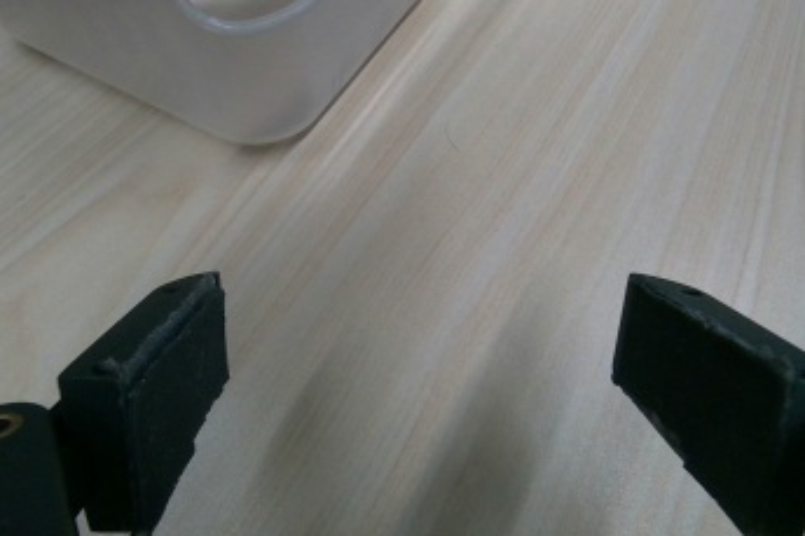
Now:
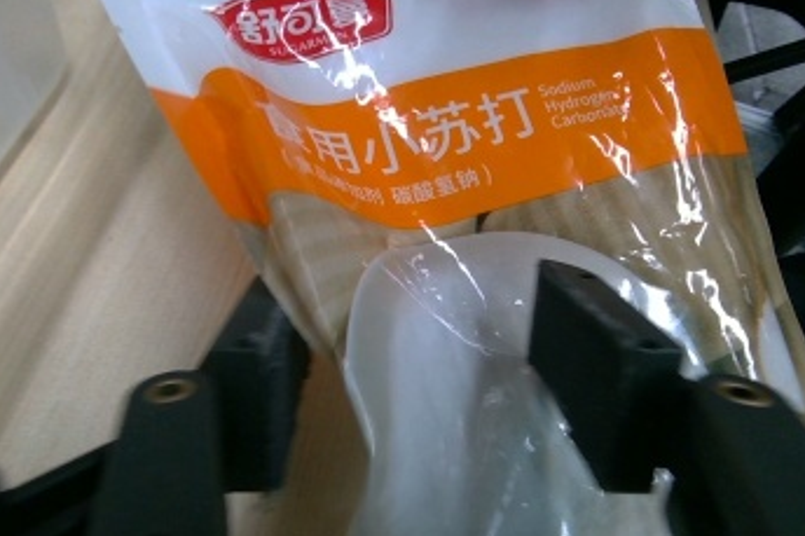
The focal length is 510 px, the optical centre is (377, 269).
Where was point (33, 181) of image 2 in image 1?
out of view
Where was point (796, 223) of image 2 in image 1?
out of view
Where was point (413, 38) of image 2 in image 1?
out of view
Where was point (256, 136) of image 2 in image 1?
out of view
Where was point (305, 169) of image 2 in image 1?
out of view
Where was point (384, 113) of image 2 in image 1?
out of view
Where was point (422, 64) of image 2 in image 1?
out of view
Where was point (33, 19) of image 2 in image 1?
out of view
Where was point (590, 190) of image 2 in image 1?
out of view
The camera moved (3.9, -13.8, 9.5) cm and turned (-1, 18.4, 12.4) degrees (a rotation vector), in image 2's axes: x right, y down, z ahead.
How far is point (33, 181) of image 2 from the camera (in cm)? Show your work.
Match in image 1: out of view, so can't triangulate
Depth ≈ 13.1 cm
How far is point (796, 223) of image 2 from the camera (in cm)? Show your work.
Match in image 1: out of view, so can't triangulate
Depth ≈ 35.2 cm
